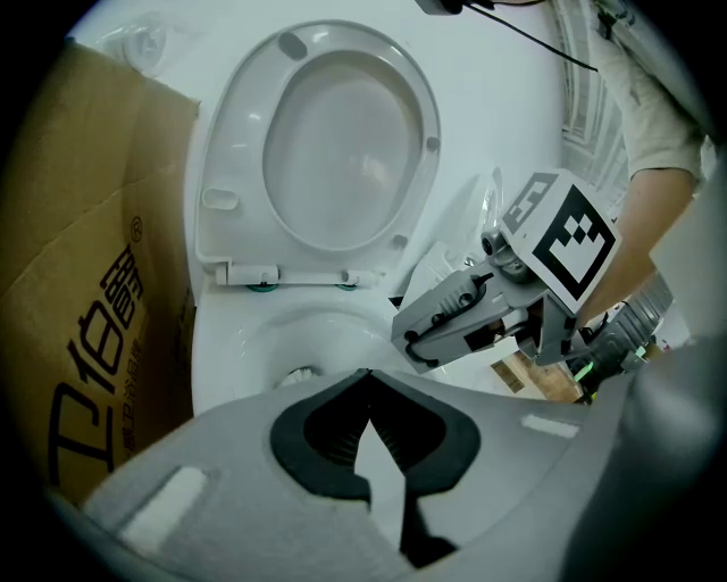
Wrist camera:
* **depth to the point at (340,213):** 26 cm
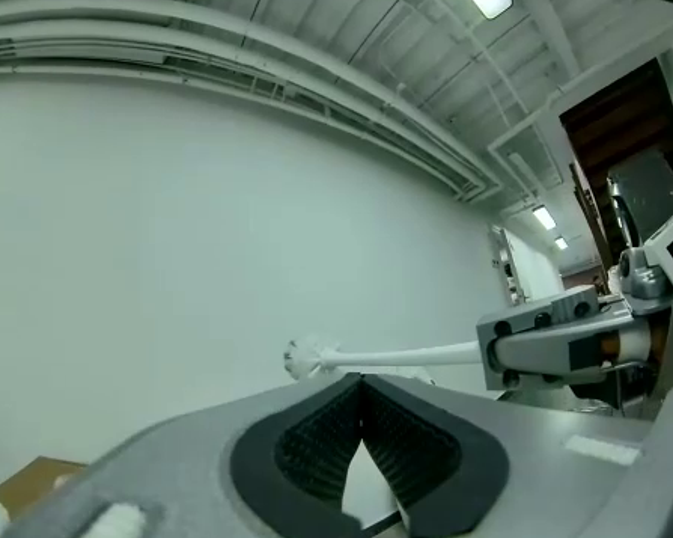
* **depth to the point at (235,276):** 92 cm
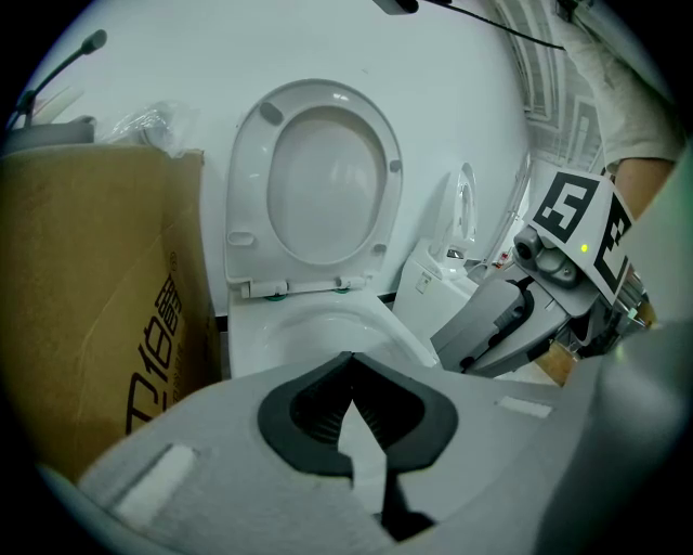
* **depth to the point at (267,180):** 21 cm
